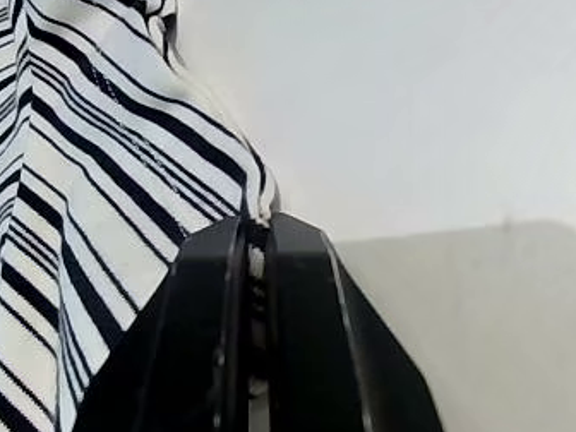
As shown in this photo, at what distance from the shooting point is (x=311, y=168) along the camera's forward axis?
4.13 inches

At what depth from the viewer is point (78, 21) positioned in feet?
0.48

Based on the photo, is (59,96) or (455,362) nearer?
(455,362)

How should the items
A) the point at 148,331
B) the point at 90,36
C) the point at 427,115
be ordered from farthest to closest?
1. the point at 90,36
2. the point at 427,115
3. the point at 148,331

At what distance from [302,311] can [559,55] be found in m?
0.06

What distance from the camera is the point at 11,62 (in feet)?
0.54

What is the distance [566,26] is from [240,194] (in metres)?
0.07

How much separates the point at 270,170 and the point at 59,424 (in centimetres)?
7.4

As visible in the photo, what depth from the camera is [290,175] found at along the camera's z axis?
0.11 m

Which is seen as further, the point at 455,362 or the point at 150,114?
the point at 150,114

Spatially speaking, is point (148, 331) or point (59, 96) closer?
point (148, 331)

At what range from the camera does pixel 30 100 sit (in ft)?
0.50

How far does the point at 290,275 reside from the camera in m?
0.08

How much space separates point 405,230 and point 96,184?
7.9 cm

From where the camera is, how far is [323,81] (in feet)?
0.35

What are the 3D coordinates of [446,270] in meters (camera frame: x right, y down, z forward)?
(0.027, 0.009, 0.090)

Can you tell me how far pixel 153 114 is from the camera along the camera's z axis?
12.4 cm

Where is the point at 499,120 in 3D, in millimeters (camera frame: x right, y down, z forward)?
(36, -16, 90)

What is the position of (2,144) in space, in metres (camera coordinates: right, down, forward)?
(-0.090, -0.022, 0.159)

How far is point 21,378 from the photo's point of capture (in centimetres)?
13.0

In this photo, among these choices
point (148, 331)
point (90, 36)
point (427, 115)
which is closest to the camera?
point (148, 331)

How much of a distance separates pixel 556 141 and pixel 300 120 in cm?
4.7

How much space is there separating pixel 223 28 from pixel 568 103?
7.6 cm
